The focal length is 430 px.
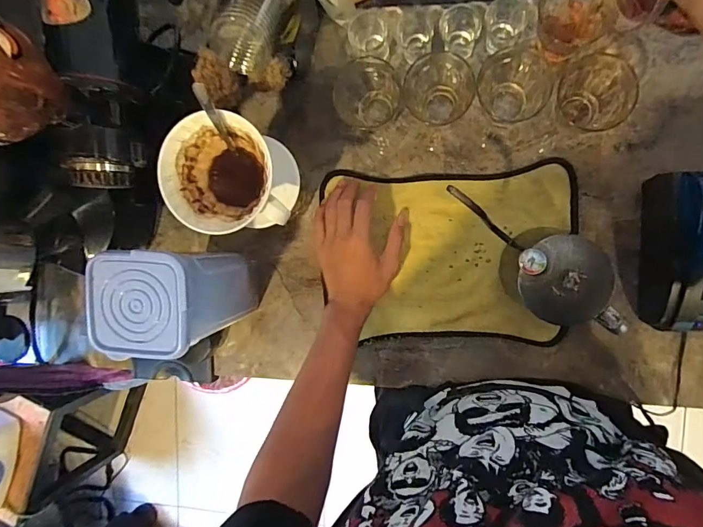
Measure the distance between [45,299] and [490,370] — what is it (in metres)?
0.652

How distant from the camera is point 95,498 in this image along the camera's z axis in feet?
5.580

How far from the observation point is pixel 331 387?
44.7 cm

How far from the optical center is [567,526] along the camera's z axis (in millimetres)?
227

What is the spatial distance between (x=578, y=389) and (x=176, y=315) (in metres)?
0.482

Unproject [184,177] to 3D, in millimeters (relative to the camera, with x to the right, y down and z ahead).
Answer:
(-166, -87, 445)

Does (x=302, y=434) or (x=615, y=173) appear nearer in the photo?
(x=302, y=434)

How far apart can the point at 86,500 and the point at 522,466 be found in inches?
74.60

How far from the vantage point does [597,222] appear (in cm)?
50.5

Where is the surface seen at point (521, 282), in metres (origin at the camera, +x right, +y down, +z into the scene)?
(0.167, 0.019, 0.408)

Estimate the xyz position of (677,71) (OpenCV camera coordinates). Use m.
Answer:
(0.383, -0.225, 0.473)

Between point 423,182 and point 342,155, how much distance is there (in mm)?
115

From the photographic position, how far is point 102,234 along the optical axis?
0.558 m

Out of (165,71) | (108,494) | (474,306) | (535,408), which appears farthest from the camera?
(108,494)

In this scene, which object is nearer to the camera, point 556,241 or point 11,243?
point 556,241

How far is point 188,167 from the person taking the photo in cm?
44.4

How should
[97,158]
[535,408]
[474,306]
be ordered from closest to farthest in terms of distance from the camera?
[535,408] → [97,158] → [474,306]

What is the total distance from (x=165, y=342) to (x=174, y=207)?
0.431ft

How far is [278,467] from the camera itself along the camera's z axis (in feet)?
1.253

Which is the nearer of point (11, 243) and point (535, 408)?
point (535, 408)

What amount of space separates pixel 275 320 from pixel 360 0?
440 mm

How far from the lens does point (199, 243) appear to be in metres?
0.632

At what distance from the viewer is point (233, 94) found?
0.452 metres
